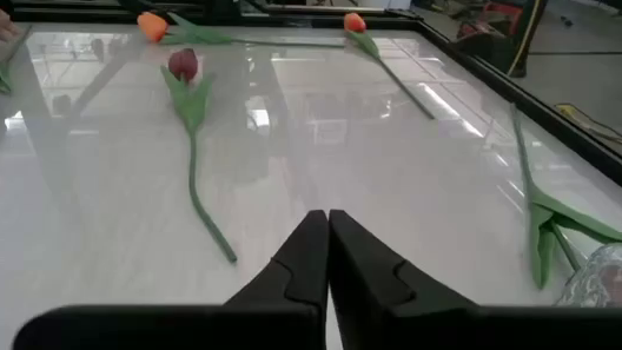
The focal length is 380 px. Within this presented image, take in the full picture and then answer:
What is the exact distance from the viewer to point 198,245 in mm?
257

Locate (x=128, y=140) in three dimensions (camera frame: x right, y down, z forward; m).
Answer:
(-0.176, -0.033, 0.357)

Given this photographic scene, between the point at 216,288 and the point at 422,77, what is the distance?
1.471ft

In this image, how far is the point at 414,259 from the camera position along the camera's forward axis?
0.268 metres

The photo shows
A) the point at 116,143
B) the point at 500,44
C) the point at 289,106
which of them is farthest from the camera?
the point at 500,44

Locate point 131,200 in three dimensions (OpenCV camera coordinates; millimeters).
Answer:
(-139, 20, 287)

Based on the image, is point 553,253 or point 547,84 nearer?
point 553,253

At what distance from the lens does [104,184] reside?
300 millimetres

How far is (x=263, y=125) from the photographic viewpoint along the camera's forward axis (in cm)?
40.4

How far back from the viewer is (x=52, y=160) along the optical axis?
31.9 centimetres

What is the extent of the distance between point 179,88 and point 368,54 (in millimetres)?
323

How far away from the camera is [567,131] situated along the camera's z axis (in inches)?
16.96

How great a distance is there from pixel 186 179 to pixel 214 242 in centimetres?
8.0

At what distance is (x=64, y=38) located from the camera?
1.824 ft

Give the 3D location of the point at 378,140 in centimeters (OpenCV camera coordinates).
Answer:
(7.0, -3.6, 40.0)

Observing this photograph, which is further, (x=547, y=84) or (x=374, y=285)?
(x=547, y=84)

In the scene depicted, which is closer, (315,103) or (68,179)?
(68,179)

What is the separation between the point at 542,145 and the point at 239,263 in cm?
35.5

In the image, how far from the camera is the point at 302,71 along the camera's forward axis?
0.536m

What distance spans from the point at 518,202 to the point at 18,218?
393 mm

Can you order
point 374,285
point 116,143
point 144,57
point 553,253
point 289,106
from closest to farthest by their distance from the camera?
point 374,285
point 553,253
point 116,143
point 289,106
point 144,57

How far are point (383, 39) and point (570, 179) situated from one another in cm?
42.7

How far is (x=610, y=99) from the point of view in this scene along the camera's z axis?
3170 millimetres
